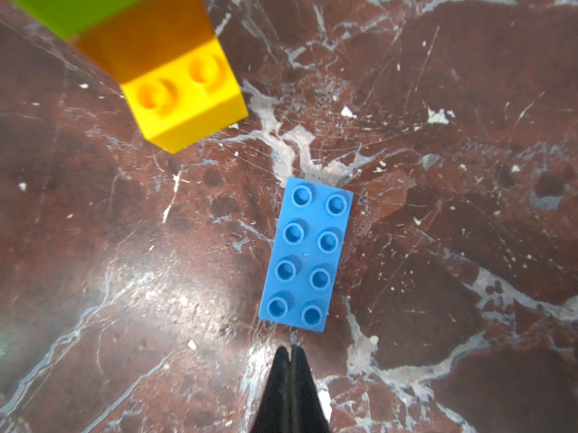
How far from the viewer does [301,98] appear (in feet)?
0.43

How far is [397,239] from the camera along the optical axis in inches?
5.31

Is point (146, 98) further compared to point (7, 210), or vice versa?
point (7, 210)

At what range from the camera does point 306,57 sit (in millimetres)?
132

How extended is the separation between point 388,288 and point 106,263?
153 mm

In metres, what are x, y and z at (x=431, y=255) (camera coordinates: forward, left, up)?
(0.136, -0.079, -0.020)

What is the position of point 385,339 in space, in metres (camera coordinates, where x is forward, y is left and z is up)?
(0.135, -0.054, -0.064)

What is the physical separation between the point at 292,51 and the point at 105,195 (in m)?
0.12

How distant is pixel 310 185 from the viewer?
112mm

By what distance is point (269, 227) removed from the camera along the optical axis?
0.13m

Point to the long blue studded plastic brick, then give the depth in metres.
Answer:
(306, 254), 0.111 metres

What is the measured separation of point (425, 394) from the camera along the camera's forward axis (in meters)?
0.14

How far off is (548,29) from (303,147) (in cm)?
15.0

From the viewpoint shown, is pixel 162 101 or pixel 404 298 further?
pixel 404 298

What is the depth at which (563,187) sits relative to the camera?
138 mm

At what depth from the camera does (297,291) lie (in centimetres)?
11.1

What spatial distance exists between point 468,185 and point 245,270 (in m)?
0.13
